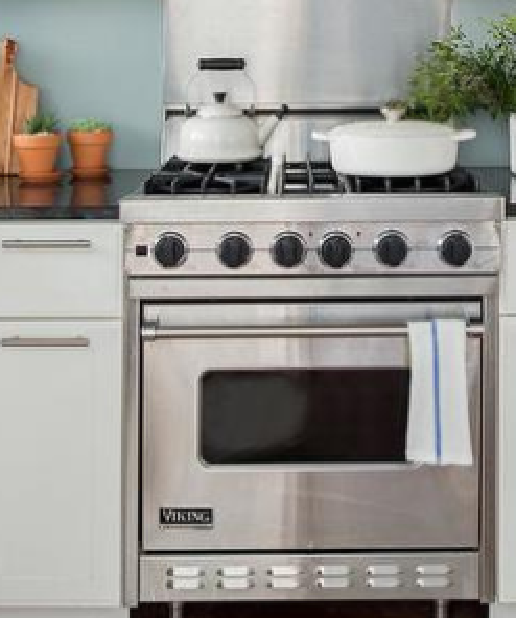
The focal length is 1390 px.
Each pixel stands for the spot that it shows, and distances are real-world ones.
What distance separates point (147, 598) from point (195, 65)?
4.48ft

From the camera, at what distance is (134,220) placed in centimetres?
291

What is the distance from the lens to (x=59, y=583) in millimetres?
3041

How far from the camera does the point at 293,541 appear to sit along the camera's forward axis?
3.05 metres

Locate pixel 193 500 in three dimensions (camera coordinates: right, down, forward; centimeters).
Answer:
(-14, 41, 303)

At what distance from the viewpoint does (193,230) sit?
2.92 m

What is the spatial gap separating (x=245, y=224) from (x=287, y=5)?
92 centimetres

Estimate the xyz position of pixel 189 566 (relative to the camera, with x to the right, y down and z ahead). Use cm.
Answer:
(-15, 55, 306)

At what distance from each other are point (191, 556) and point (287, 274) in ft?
2.12

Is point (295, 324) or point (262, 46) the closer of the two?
point (295, 324)

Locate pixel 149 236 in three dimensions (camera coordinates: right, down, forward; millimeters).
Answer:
(-226, -151, 2924)

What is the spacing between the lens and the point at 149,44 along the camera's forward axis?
3.64 meters

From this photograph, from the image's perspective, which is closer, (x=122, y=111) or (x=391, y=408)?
(x=391, y=408)

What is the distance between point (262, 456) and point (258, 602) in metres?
0.40

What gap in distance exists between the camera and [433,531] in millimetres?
3040

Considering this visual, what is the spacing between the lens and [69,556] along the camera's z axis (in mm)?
3031

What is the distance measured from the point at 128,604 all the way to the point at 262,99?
1.33m

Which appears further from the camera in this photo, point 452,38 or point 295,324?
point 452,38

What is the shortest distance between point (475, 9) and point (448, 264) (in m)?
0.96

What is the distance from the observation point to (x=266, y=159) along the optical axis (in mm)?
3453

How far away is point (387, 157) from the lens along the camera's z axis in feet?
9.79
